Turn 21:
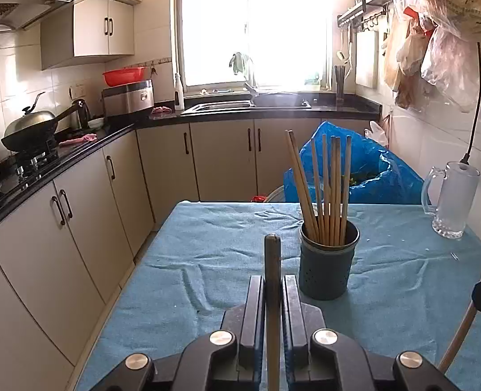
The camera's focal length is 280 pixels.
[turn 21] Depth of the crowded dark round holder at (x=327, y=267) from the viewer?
334 millimeters
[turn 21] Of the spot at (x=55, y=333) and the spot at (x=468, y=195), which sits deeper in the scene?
The spot at (x=55, y=333)
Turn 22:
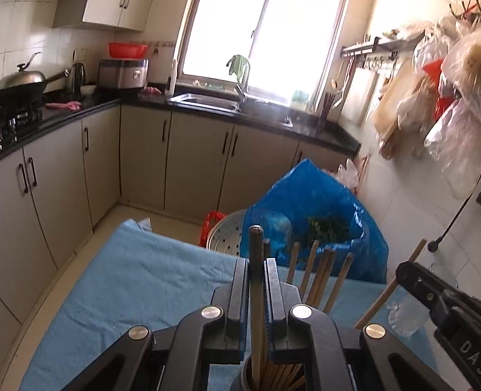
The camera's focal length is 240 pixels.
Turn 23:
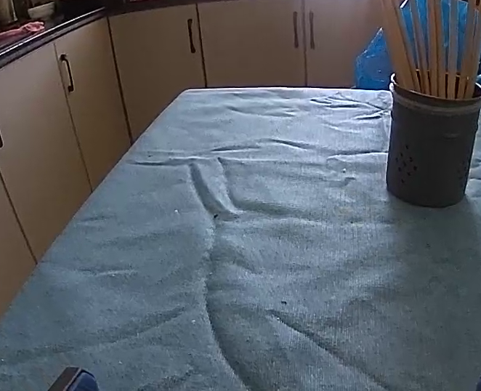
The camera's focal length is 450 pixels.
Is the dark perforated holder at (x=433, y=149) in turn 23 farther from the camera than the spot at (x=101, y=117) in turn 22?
Nope
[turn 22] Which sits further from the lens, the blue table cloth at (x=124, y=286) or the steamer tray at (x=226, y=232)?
The steamer tray
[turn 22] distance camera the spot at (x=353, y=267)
524 millimeters
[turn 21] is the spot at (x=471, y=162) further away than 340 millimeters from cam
Yep
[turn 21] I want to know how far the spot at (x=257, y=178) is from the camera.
1609 millimeters
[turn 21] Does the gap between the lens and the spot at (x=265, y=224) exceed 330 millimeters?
Yep
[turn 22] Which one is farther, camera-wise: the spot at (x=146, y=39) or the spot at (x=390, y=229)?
The spot at (x=146, y=39)
